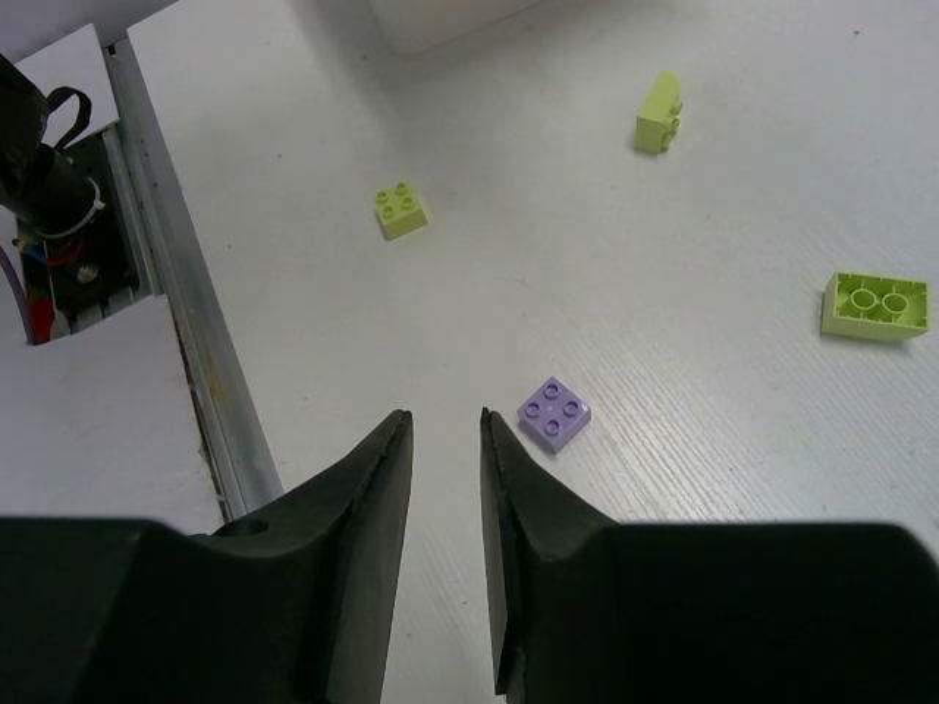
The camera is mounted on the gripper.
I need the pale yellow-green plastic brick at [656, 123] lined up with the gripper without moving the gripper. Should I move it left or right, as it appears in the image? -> Left
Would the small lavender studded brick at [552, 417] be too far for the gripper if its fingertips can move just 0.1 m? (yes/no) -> Yes
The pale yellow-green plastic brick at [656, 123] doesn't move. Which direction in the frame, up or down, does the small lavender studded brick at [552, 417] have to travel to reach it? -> Up
